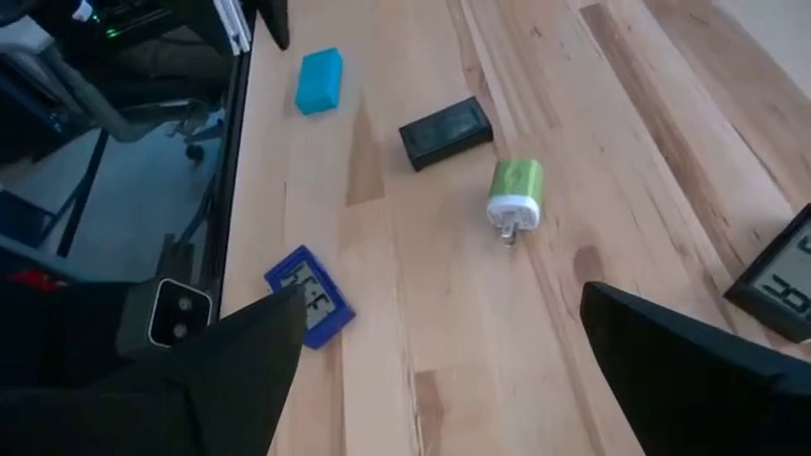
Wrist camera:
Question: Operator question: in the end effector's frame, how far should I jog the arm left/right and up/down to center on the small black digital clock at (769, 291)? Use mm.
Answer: Right by 159 mm / down by 41 mm

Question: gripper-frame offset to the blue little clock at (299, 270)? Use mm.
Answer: Left by 88 mm / down by 69 mm / forward by 154 mm

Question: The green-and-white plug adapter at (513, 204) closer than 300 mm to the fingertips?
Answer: Yes

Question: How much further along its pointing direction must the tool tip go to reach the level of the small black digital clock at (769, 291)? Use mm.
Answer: About 76 mm

